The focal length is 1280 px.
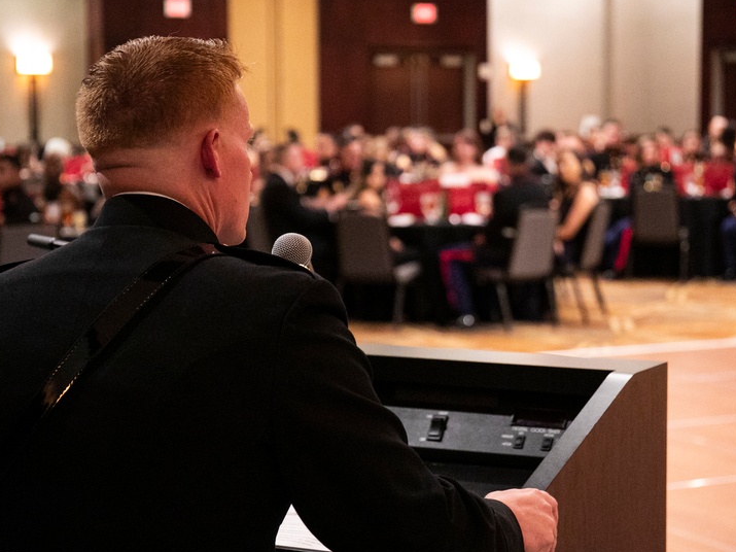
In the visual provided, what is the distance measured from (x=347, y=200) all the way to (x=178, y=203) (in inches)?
353

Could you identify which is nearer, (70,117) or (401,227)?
(401,227)

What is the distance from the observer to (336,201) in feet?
34.4

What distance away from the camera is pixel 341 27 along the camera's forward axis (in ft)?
56.7

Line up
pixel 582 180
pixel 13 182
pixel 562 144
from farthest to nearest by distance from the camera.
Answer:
pixel 562 144
pixel 582 180
pixel 13 182

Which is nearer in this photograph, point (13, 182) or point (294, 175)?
point (13, 182)

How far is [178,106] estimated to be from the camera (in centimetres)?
131

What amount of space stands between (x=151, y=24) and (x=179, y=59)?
51.7 ft

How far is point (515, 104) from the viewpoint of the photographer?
18497 millimetres

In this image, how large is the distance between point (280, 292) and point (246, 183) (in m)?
0.21

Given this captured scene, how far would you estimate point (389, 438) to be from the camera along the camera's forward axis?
4.05 ft

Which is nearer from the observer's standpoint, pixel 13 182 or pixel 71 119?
pixel 13 182

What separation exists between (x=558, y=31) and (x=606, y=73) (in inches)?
41.2

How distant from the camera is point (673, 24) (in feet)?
61.3

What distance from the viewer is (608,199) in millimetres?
11926

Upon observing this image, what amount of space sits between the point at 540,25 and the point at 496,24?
73 centimetres

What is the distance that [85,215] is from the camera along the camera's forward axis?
9877 millimetres

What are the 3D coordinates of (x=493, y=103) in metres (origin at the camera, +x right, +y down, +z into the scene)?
(1.81, -2.49, 18.34)

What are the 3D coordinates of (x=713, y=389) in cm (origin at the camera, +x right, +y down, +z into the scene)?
(177, 58, 645)

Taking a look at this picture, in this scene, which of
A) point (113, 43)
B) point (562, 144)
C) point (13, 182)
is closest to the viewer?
point (13, 182)

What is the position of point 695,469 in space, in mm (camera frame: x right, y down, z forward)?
(1263, 745, 4880)

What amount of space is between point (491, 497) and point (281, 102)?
1584cm

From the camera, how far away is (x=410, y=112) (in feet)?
58.7
